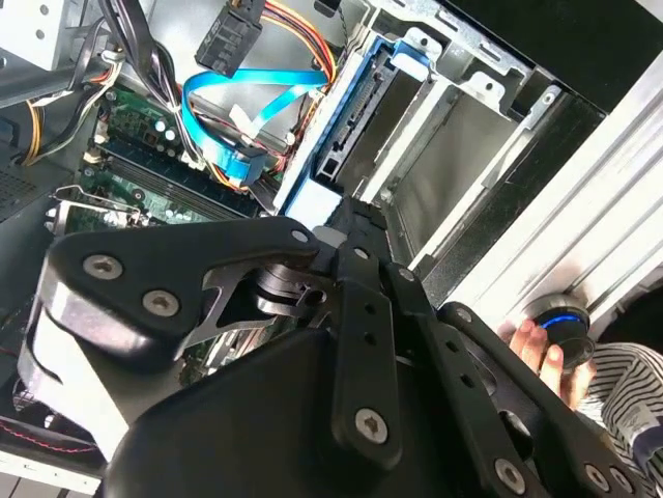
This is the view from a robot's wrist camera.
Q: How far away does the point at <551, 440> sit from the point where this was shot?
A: 8.9 cm
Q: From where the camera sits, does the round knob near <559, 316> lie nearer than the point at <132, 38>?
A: no
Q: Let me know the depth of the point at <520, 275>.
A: 42.7 cm
